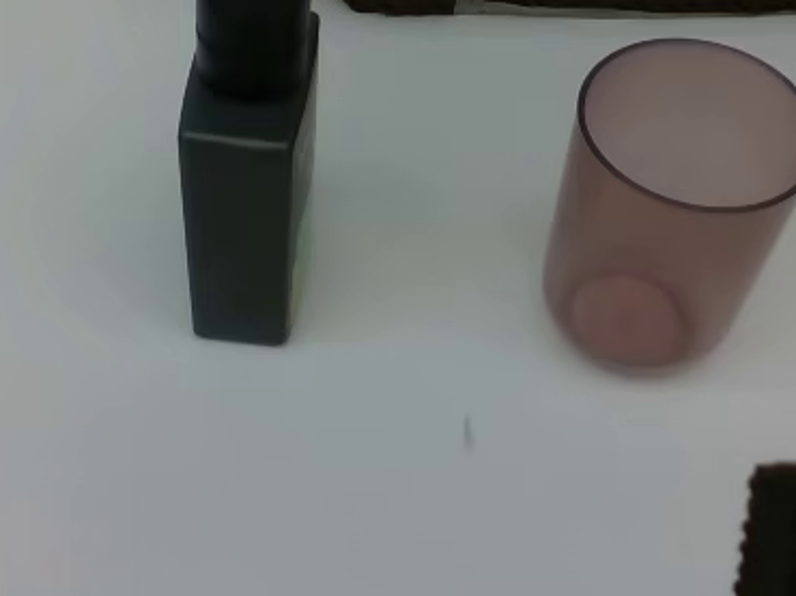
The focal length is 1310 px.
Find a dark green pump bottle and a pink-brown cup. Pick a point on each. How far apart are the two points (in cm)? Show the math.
Dark green pump bottle: pixel (254, 177), depth: about 37.2 cm
Pink-brown cup: pixel (676, 203), depth: about 35.8 cm
Offset across the image: about 11.6 cm
Depth offset = 37.2 - 35.8 = 1.4 cm
Distance = sqrt(offset across the image^2 + depth offset^2) = sqrt(11.6^2 + 1.4^2) = 11.7 cm
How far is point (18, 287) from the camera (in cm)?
45.5
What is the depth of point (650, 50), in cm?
39.3
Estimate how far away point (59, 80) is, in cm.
52.0
